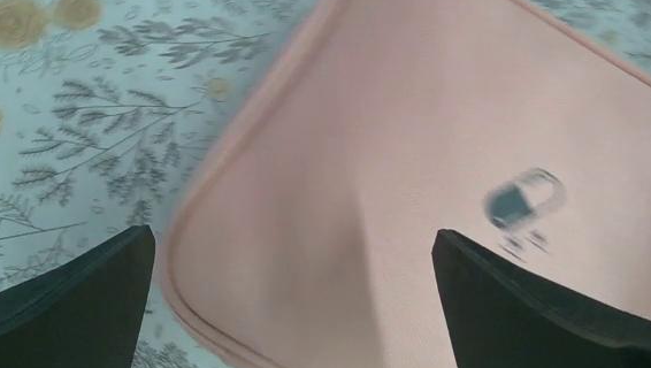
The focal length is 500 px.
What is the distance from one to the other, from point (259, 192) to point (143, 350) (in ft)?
0.440

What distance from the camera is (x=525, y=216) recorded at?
21.8cm

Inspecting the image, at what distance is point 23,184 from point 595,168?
1.003 feet

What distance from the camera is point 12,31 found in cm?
30.2

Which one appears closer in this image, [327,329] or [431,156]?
[327,329]

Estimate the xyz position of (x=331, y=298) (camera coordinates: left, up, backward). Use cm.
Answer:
(-0.2, -4.6, -19.9)

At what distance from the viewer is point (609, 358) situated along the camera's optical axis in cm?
6.8

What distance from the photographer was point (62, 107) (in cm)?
29.6

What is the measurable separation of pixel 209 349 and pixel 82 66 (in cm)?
20.8

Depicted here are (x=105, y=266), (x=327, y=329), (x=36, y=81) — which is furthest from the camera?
(x=36, y=81)

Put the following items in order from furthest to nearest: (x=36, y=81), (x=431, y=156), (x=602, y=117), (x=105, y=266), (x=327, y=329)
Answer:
(x=36, y=81)
(x=602, y=117)
(x=431, y=156)
(x=327, y=329)
(x=105, y=266)

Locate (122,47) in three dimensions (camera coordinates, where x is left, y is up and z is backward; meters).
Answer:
(0.132, 0.088, -0.312)

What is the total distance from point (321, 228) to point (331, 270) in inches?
0.69

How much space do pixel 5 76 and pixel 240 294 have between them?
221mm

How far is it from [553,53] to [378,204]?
12.1 cm

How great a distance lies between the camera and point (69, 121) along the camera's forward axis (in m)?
0.295

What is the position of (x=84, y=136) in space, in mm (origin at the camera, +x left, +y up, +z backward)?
(148, 29, -295)

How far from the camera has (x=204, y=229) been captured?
0.202m

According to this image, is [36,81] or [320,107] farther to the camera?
[36,81]

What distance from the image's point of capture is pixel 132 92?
0.306m

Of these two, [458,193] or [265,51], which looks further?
[265,51]

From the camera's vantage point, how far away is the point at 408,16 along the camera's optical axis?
0.236 meters

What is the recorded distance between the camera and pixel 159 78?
31.1 cm
